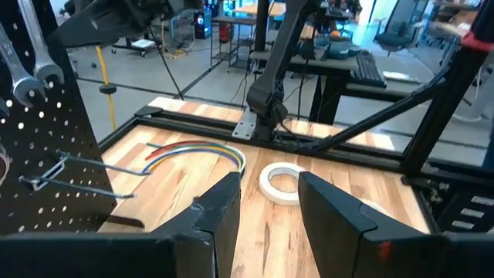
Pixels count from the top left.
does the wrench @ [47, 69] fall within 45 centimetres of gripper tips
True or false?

true

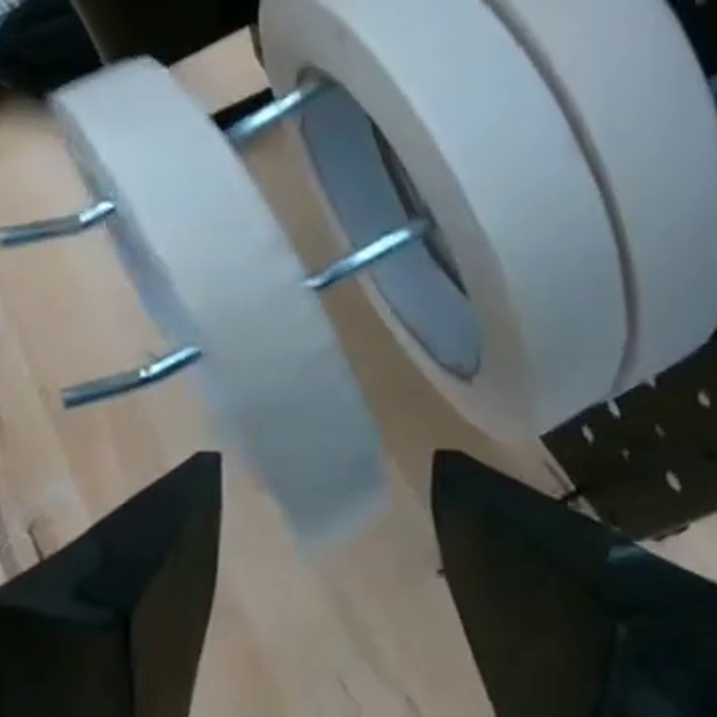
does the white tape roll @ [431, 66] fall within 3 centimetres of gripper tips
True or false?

false

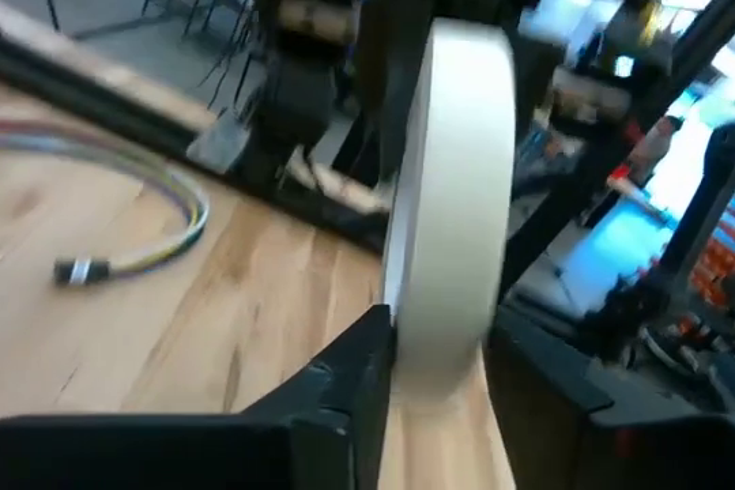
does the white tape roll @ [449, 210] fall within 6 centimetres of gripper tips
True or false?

true

